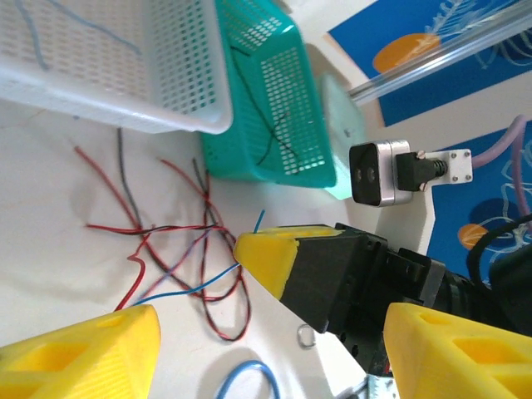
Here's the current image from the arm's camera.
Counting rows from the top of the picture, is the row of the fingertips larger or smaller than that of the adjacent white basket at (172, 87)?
larger
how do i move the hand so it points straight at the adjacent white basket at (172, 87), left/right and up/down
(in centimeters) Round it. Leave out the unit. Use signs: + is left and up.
[13, 2]
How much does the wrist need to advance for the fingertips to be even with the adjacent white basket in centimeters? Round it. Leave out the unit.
38
